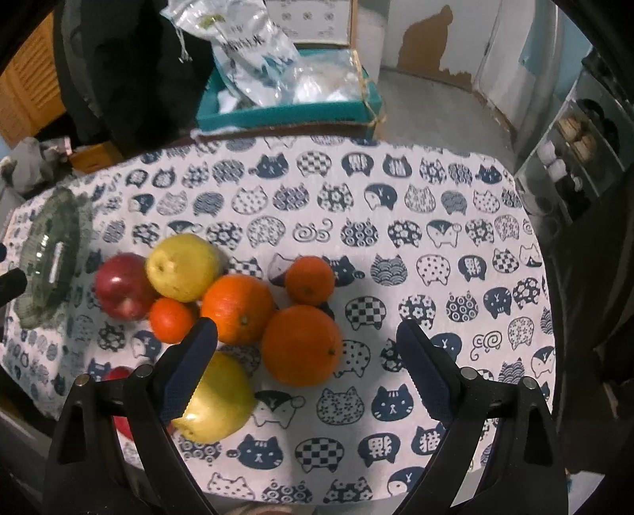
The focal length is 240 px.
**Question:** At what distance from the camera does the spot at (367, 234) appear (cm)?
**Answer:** The camera is 26.0 cm from the spot at (367, 234).

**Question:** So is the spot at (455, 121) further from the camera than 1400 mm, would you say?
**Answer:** no

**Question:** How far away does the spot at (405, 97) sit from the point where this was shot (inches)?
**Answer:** Roughly 39.5 in from the viewpoint.

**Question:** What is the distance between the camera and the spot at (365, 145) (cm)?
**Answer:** Estimated at 28.1 cm.

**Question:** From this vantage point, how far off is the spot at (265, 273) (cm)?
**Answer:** Roughly 24.5 cm.

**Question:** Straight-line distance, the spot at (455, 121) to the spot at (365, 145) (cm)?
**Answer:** Best guess: 110.1 cm.

